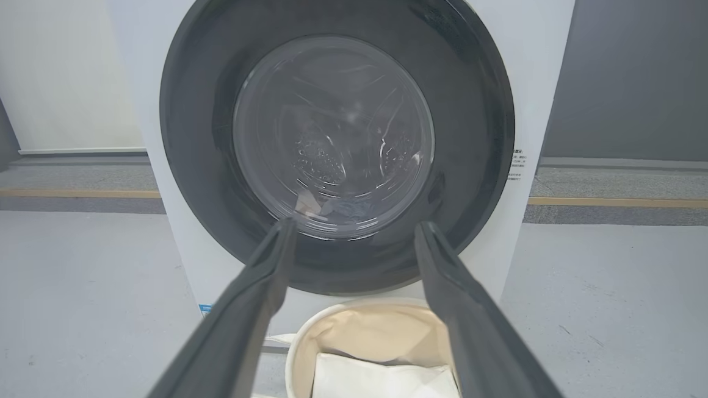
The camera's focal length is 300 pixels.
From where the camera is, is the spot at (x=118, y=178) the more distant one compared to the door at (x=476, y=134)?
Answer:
Yes.
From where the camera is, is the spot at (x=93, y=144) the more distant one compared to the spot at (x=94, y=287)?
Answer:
Yes.
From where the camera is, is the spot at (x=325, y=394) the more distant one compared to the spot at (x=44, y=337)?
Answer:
No.
